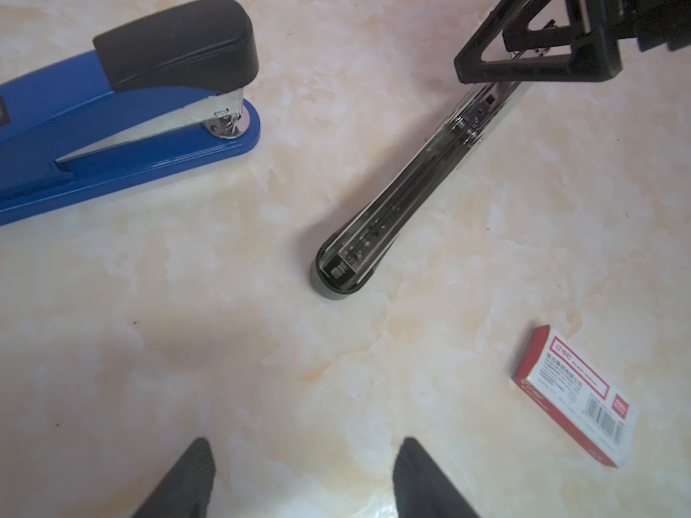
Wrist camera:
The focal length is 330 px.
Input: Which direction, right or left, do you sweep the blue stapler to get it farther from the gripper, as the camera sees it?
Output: Left
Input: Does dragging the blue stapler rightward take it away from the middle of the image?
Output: No
